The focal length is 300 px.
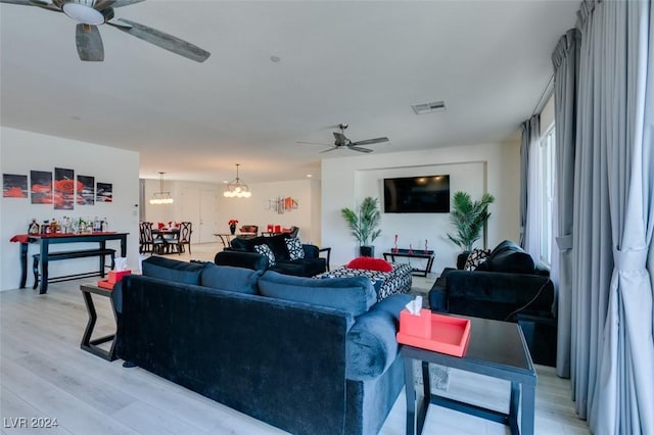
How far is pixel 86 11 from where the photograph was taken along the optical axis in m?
1.79

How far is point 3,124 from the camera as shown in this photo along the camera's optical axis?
4.78 metres

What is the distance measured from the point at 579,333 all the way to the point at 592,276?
44 centimetres

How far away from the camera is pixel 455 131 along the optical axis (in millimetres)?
5219

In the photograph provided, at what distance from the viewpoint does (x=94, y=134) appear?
17.5 ft

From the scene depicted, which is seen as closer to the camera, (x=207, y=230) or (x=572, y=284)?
(x=572, y=284)

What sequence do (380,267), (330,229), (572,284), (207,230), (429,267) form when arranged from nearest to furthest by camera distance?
(572,284) → (380,267) → (429,267) → (330,229) → (207,230)

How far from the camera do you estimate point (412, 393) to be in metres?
1.63

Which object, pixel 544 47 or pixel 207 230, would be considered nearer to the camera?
pixel 544 47

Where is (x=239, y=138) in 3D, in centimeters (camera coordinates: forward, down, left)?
(559, -147, 162)

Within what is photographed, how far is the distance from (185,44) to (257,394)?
2.35 m

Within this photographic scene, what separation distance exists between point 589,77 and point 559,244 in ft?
4.09

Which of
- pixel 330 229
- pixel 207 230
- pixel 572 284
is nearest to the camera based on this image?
pixel 572 284

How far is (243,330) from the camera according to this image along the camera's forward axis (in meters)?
1.84

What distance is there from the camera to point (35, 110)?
4.16 m

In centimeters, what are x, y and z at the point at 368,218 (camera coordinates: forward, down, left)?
(718, 1, -98)

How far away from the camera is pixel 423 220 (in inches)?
271

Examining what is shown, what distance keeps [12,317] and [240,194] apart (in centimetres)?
607

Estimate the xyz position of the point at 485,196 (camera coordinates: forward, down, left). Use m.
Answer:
(6.05, -0.42, -3.19)

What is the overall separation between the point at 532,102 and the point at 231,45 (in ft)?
12.4

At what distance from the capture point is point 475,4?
2.11 metres

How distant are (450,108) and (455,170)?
2.73 m

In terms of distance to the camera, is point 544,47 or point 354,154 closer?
point 544,47
